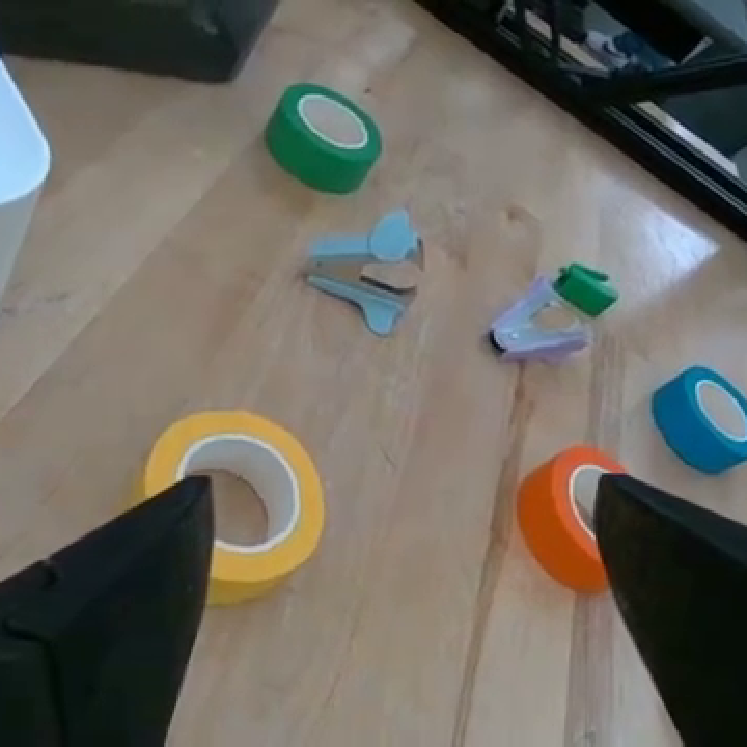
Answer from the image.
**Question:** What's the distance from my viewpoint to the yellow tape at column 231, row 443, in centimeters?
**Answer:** 23.1 centimeters

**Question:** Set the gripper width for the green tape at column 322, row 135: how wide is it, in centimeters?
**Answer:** 5.7 centimeters

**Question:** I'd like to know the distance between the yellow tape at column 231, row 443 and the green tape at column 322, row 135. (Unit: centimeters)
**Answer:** 20.0 centimeters

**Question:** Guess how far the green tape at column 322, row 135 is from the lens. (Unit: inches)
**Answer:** 14.1 inches

